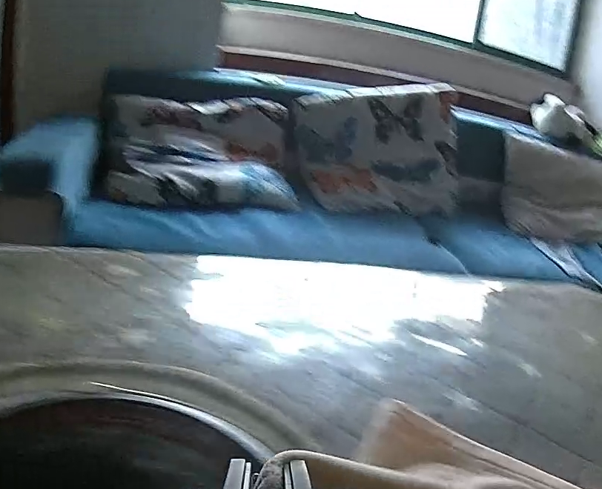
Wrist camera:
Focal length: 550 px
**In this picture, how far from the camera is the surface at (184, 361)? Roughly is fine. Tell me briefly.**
Depth: 0.4 metres.

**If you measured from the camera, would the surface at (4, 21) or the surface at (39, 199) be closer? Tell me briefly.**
I'd say the surface at (39, 199).

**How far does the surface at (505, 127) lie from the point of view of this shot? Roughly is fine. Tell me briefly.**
The surface at (505, 127) sits about 2.2 metres away.

